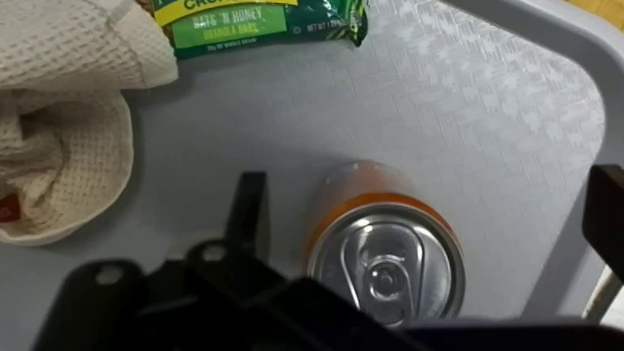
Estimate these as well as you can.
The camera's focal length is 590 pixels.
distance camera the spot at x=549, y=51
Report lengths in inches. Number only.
11.3

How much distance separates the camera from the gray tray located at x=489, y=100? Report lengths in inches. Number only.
11.5

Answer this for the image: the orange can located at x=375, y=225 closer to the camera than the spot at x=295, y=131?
yes

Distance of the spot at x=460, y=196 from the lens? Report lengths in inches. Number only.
11.8

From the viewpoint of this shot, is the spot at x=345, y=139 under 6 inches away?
no

